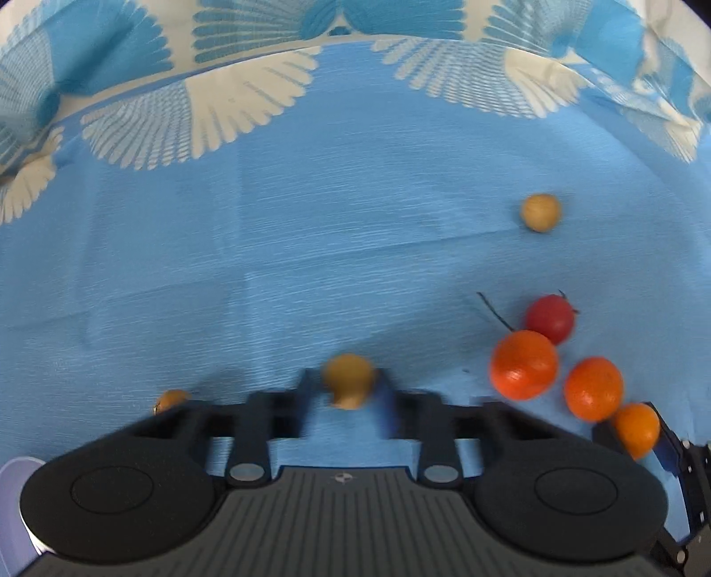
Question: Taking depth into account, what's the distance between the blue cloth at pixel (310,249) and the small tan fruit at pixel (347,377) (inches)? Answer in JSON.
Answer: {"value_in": 3.2}

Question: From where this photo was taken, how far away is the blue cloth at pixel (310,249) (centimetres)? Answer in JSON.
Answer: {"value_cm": 18.7}

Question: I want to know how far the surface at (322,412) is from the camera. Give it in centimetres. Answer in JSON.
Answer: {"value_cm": 15.7}

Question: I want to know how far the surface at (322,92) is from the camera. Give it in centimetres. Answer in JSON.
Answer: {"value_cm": 22.7}

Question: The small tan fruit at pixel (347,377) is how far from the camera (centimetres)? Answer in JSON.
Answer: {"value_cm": 13.7}

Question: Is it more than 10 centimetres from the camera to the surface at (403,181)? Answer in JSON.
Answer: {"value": true}

